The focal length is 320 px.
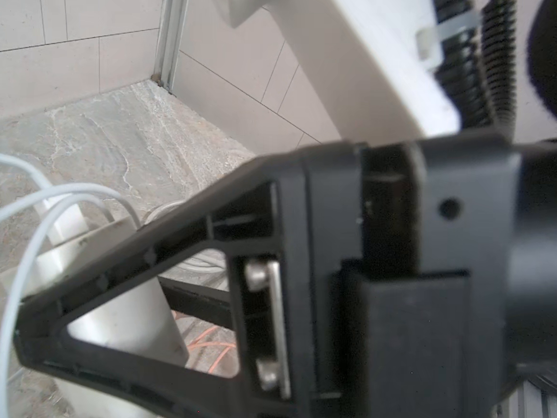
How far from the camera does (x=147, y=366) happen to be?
0.075 meters

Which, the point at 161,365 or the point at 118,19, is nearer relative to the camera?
the point at 161,365

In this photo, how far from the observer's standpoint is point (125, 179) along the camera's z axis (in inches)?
16.63

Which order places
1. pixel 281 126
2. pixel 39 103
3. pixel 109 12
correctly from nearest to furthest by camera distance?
pixel 39 103
pixel 109 12
pixel 281 126

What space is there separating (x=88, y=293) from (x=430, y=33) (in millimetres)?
106

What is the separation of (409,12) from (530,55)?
2.8cm

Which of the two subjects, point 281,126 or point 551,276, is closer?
point 551,276

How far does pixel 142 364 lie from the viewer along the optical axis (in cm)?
7.5

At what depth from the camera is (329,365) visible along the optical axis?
0.063 m

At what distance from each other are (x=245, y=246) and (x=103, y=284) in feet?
0.130

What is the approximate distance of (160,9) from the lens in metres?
0.613

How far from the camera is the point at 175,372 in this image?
76 millimetres

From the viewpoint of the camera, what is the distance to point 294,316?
0.199 ft

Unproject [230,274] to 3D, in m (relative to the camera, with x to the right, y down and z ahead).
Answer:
(-0.011, 0.013, 0.068)

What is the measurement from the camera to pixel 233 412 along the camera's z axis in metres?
0.069

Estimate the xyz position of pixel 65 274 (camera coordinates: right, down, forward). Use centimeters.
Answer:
(-6.1, 1.7, 8.0)

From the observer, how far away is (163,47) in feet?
2.135

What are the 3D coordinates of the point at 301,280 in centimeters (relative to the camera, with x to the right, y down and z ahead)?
(0.4, 1.2, 6.0)

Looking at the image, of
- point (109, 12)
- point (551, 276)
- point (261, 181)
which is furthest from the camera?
point (109, 12)

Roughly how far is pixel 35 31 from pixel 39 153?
0.162 meters

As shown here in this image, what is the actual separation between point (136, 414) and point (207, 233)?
0.206 feet

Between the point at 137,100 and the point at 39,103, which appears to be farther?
the point at 137,100

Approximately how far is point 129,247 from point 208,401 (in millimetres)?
39
